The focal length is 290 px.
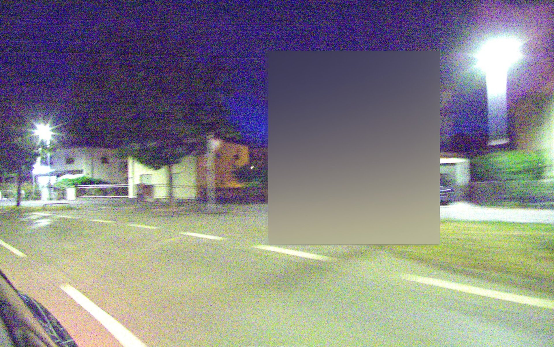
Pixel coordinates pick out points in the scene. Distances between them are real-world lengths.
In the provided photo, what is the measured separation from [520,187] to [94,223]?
54.2ft

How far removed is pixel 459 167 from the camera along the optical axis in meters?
16.5

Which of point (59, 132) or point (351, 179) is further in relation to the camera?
point (59, 132)

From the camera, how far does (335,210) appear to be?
40.7ft

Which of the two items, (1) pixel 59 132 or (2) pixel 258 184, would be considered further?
(1) pixel 59 132

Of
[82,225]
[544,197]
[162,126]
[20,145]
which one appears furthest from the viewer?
[20,145]

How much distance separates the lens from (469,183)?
15.0 meters

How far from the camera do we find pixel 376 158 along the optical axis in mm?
14441

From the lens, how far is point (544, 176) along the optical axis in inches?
488

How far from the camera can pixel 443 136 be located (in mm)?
7448

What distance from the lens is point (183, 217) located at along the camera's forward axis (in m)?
11.4

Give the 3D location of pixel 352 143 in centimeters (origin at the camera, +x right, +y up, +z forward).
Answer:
(514, 180, 1850)

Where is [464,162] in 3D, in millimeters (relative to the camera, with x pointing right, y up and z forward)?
(10814, 577, 16269)

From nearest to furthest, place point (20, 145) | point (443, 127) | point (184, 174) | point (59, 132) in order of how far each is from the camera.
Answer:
point (443, 127)
point (20, 145)
point (184, 174)
point (59, 132)

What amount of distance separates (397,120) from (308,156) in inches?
236

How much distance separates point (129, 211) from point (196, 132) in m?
5.28

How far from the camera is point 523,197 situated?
11548 millimetres

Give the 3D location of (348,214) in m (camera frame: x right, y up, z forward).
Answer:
(2.85, -1.53, 10.77)

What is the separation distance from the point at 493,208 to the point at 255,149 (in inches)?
1993

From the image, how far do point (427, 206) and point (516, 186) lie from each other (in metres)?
3.52

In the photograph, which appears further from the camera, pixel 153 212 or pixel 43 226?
pixel 153 212

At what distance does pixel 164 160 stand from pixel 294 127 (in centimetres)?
960

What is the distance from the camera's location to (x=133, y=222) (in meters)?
10.2
